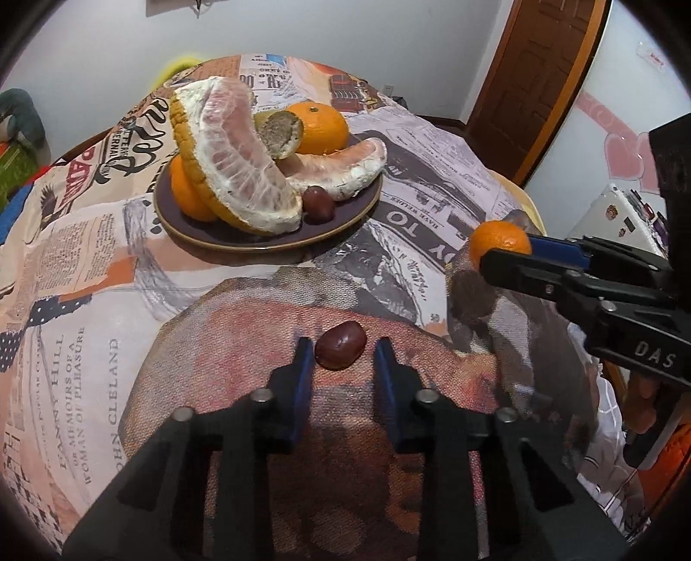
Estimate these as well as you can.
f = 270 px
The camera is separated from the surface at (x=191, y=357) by 11 cm.
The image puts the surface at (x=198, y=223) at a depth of 16 cm.
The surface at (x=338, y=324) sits 13 cm from the camera.
